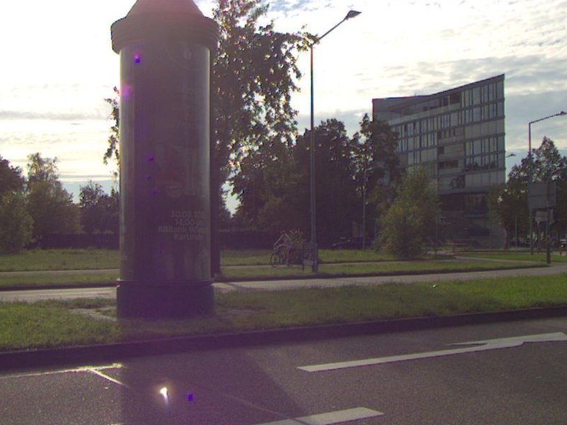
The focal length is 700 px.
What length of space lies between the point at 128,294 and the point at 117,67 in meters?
3.31

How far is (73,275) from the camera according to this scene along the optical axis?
2444cm

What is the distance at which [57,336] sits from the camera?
7.52 m

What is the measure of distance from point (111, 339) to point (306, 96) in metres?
24.1

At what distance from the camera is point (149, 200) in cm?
1015

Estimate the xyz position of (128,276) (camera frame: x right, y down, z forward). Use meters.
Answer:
(-2.28, 0.91, 10.17)

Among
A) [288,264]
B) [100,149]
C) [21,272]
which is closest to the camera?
[21,272]

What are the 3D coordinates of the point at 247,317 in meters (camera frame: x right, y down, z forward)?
(-0.48, 1.34, 9.32)

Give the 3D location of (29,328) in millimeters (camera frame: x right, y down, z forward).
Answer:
(-2998, 1324, 7951)

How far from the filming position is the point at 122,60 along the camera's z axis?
10417mm

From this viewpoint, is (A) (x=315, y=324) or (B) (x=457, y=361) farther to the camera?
(A) (x=315, y=324)

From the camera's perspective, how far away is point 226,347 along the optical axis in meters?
8.46

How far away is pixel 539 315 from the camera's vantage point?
12515 millimetres

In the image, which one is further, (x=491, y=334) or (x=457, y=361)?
(x=491, y=334)

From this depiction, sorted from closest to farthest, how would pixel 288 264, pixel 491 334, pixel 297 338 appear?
pixel 297 338, pixel 491 334, pixel 288 264

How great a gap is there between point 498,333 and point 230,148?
17.9 m

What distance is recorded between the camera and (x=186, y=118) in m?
10.4

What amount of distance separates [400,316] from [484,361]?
2709mm

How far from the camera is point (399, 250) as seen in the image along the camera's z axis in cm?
4522

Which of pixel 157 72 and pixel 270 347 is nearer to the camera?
pixel 270 347

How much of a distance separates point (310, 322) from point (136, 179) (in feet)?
10.4

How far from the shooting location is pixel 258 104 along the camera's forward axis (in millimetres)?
27191

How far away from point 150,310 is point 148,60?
352 cm
